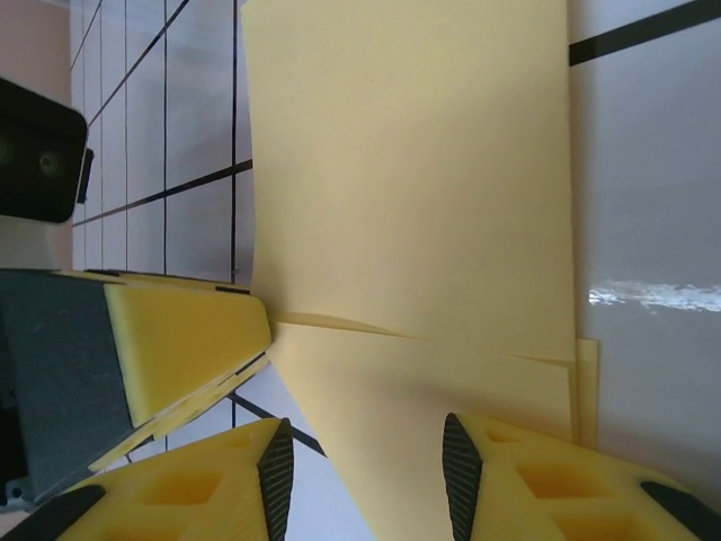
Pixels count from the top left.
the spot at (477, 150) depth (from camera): 93 millimeters.
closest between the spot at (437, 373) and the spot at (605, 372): The spot at (605, 372).
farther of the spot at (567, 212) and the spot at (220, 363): The spot at (220, 363).
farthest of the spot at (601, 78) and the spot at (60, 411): The spot at (60, 411).
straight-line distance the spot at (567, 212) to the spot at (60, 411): 120 millimeters.
